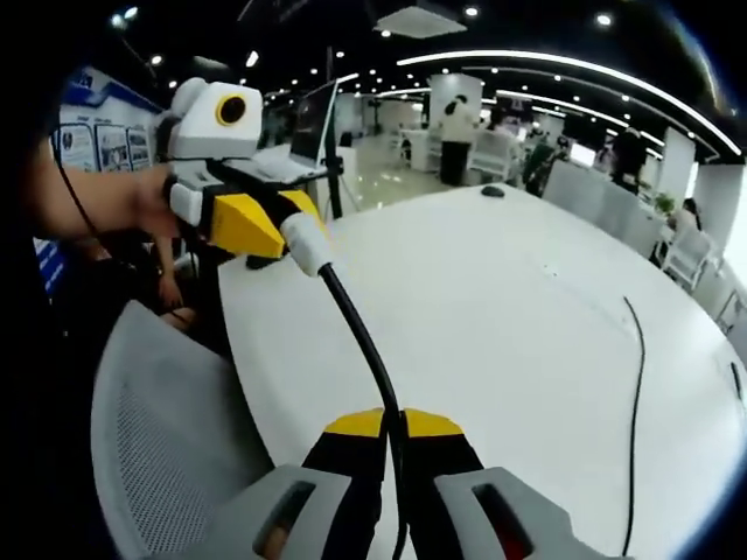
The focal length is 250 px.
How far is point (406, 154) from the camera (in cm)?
394.9
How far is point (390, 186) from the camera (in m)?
3.333
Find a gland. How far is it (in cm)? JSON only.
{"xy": [305, 244], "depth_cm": 10.7}
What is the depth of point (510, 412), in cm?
24.1
